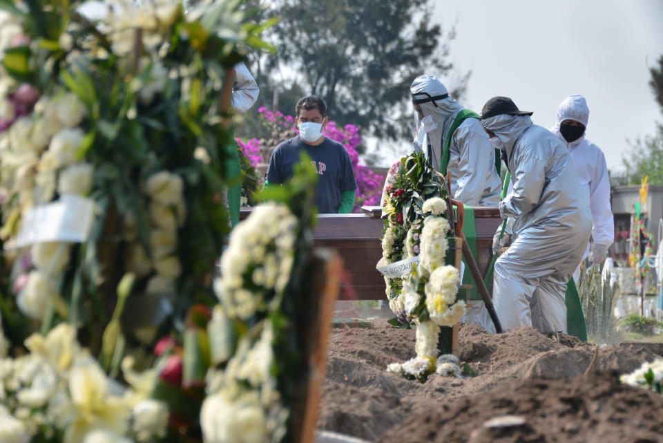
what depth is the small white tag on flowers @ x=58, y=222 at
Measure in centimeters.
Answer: 286.0 cm
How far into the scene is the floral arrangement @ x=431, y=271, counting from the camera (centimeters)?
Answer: 435.9 cm
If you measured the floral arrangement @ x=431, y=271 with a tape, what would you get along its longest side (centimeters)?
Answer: 93.7 cm
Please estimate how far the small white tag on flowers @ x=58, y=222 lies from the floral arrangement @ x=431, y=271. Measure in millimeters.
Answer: 1894 mm
